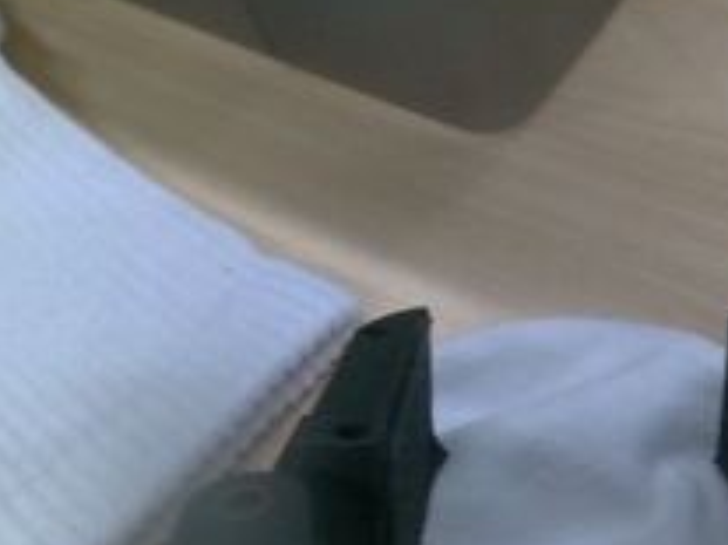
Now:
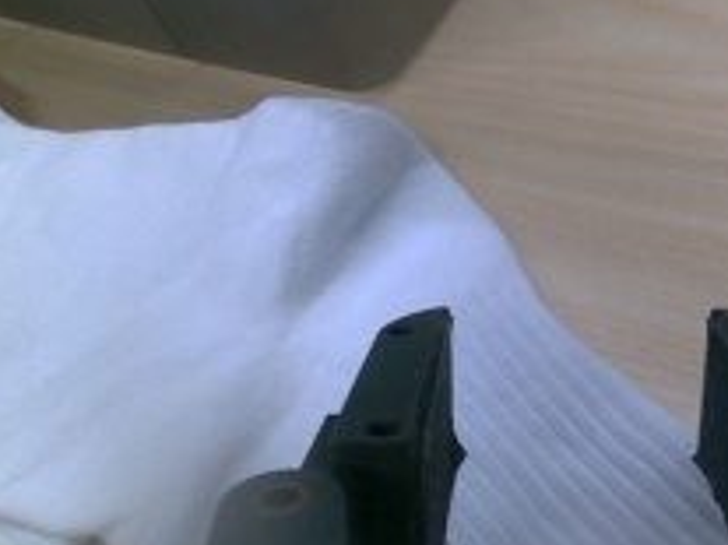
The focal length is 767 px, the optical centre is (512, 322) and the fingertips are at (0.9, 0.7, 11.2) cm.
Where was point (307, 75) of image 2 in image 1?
[419, 103]
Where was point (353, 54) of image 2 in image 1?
[486, 89]
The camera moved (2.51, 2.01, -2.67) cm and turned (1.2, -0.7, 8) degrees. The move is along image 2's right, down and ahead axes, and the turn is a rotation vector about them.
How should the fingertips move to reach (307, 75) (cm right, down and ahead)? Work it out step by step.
Match in image 1: (419, 103)
Lens distortion: small
Corrected for the turn = (419, 103) rotated by (-1.2, 0.7, -8) degrees = (401, 135)
Disparity in x = 401 - 307 = 94 px
Pixels from centre = 401 - 512 = -111 px
Depth = (focal length * move right - pixels from centre * move ahead) / disparity = (767 * 2.51 - (-111) * (-2.67)) / 94 = (1925.17 - 296.37) / 94 = 1628.8 / 94 = 17.3 cm
Right of the camera = (x - centre x) * depth / focal length = (307 - 512) * 17.3 / 767 = -4.6 cm
Down from the camera = (y - centre y) * depth / focal length = (75 - 322) * 17.3 / 767 = -5.6 cm
Offset = (right, down, depth) - fingertips = (-4.6, -5.6, 17.3) - (0.9, 0.7, 11.2) = (-5.5, -6.3, 6.1) cm
Would the fingertips close on that exact spot? no
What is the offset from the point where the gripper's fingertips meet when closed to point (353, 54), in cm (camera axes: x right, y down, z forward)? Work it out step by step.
Match in image 1: (486, 89)
Lens distortion: small
Corrected for the turn = (486, 89) rotated by (-1.2, 0.7, -8) degrees = (465, 112)
Disparity in x = 465 - 353 = 112 px
Pixels from centre = 465 - 512 = -47 px
Depth = (focal length * move right - pixels from centre * move ahead) / disparity = (767 * 2.51 - (-47) * (-2.67)) / 112 = (1925.17 - 125.49) / 112 = 1799.68 / 112 = 16.1 cm
Right of the camera = (x - centre x) * depth / focal length = (353 - 512) * 16.1 / 767 = -3.3 cm
Down from the camera = (y - centre y) * depth / focal length = (54 - 322) * 16.1 / 767 = -5.6 cm
Offset = (right, down, depth) - fingertips = (-3.3, -5.6, 16.1) - (0.9, 0.7, 11.2) = (-4.2, -6.3, 4.9) cm
Would the fingertips close on that exact spot? no
